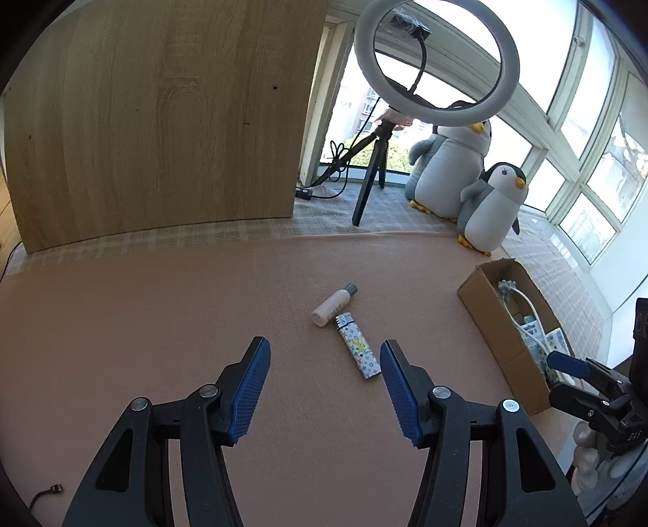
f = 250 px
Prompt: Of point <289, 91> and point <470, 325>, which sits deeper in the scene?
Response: point <470, 325>

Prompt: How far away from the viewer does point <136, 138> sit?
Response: 22.4 centimetres

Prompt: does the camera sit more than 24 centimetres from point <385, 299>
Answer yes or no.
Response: yes

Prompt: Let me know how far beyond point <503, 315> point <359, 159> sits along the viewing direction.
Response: 25.7 centimetres

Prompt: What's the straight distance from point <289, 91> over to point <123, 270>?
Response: 33.4 centimetres

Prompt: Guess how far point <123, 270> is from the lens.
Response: 26.0 centimetres

